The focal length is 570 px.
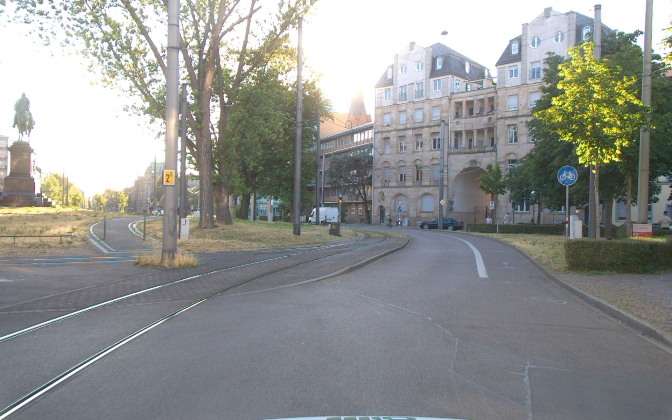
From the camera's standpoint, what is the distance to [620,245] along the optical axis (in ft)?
53.7

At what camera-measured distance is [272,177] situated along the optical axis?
57.2 m

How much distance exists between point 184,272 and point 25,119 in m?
48.0

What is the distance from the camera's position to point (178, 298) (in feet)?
34.3

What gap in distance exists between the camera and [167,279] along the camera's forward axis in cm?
1333

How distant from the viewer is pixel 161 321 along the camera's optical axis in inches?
326

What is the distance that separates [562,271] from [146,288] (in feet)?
39.0

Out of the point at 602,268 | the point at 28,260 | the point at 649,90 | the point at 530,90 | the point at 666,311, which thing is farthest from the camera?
the point at 530,90

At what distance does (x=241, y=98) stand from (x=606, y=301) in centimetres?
2833

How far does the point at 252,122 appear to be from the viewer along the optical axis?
34307 mm

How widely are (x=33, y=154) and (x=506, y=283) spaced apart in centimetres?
5188

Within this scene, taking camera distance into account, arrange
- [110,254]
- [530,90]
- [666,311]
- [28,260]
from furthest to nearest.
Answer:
[530,90] → [110,254] → [28,260] → [666,311]

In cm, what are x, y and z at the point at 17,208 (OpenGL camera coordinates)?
(-2919, -16, -5092)

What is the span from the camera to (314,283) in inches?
511

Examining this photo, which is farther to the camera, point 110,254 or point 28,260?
point 110,254

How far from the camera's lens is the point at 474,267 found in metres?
18.8

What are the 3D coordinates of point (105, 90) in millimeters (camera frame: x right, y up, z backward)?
(-16239, 7633, -38836)

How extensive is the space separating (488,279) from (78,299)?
1030cm

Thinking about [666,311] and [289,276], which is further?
[289,276]

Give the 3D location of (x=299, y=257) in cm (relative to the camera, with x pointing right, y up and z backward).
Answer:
(-156, -181, -2117)

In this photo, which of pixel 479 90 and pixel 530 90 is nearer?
pixel 530 90

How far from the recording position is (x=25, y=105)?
5361cm

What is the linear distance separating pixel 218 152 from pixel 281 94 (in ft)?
20.0
